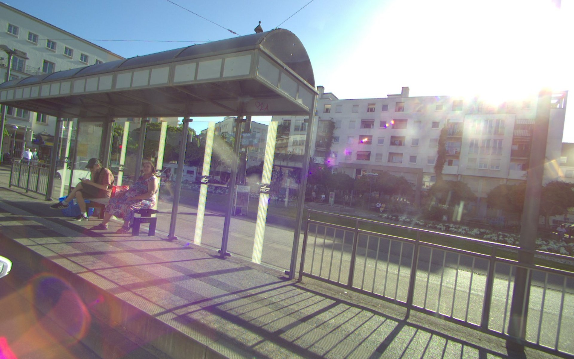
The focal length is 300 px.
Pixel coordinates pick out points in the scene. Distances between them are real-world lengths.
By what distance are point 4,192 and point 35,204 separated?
2.62 m

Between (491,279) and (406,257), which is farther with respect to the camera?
(406,257)

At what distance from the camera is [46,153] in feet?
119

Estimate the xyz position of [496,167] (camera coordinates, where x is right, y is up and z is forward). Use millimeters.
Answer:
(32765, 2956, 46382)

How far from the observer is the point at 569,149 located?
69633 mm

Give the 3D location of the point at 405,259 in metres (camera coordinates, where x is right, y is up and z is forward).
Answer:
(3.19, -1.89, 8.03)

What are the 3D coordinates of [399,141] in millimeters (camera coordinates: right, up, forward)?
(19641, 7848, 52202)

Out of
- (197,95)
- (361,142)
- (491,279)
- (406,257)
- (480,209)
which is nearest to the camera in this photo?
(197,95)

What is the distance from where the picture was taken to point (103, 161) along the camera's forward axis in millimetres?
6707

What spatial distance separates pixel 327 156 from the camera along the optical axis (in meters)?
55.9

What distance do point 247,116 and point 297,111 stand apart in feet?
2.84

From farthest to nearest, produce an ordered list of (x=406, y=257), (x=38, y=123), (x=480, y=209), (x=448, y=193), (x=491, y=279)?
1. (x=480, y=209)
2. (x=38, y=123)
3. (x=448, y=193)
4. (x=406, y=257)
5. (x=491, y=279)

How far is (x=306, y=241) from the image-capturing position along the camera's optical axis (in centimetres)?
860

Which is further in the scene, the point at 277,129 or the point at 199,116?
the point at 199,116

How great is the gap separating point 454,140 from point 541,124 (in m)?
51.1

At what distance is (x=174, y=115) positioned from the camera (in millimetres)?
5565

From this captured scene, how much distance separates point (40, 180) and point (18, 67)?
42279mm

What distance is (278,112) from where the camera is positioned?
4414 millimetres

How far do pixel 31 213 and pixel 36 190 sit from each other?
131 inches

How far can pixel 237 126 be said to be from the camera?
4.72m

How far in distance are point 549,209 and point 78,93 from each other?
33.7 metres

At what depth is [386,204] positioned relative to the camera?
32.6m

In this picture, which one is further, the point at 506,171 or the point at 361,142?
the point at 361,142
